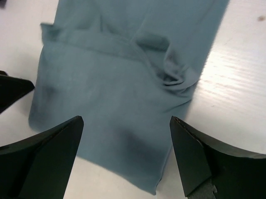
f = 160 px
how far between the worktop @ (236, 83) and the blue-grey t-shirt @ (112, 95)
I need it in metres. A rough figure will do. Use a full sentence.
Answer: A string stretched from the worktop @ (236, 83) to the blue-grey t-shirt @ (112, 95) would measure 0.17 m.
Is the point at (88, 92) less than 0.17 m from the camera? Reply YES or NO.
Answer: NO
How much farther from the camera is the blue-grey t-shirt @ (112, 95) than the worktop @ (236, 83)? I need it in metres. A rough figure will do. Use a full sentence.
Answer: From the camera, the blue-grey t-shirt @ (112, 95) is more distant than the worktop @ (236, 83) by 0.06 m.
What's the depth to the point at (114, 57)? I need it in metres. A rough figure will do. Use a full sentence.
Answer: The z-distance from the camera to the point at (114, 57) is 0.25 m.
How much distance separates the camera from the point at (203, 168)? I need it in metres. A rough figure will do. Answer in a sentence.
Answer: The distance from the camera to the point at (203, 168) comes out to 0.08 m.
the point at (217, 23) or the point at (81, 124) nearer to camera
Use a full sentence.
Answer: For the point at (217, 23) versus the point at (81, 124), closer to the camera is the point at (81, 124).
